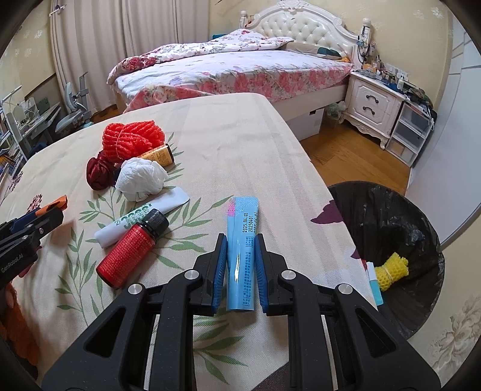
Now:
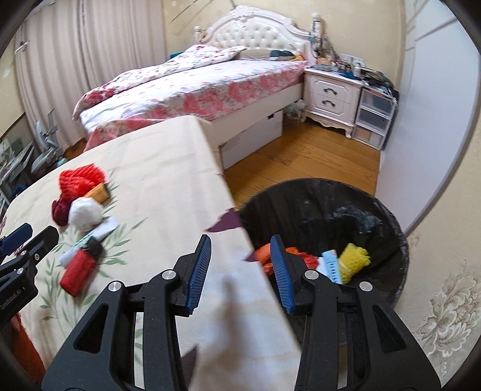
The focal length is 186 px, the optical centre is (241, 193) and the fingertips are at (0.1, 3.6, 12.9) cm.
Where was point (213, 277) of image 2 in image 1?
[325, 273]
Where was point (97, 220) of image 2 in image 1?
[158, 188]
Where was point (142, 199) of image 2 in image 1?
[223, 172]
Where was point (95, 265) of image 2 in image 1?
[153, 249]
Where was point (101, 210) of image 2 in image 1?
[165, 177]
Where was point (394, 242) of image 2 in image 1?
[434, 258]
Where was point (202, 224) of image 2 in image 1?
[306, 213]
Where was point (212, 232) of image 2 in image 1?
[318, 223]
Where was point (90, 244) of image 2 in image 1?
[153, 220]
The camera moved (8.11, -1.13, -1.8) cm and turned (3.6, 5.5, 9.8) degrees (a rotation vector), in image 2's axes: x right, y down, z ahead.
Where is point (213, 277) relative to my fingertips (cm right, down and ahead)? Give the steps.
Same point in image 1: (325, 273)
Lens distortion: too large to triangulate
Estimated depth ≈ 13.7 cm
Right of the camera ≈ -2.2 cm
Down from the camera ≈ 6.7 cm
From the fingertips = (right, down, depth) − fingertips = (-2.2, 6.7, 13.7) − (0.1, 3.6, 12.9) = (-2.3, 3.1, 0.8) cm
Between the fingers? no
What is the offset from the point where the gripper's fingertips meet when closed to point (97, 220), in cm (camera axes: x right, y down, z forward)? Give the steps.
Same point in image 1: (158, 188)
Lens distortion: too large to triangulate
Estimated depth ≈ 17.2 cm
Right of the camera ≈ -17.3 cm
Down from the camera ≈ 3.1 cm
From the fingertips = (right, down, depth) − fingertips = (-17.3, 3.1, 17.2) − (0.1, 3.6, 12.9) = (-17.4, -0.5, 4.3) cm
Between the fingers? no
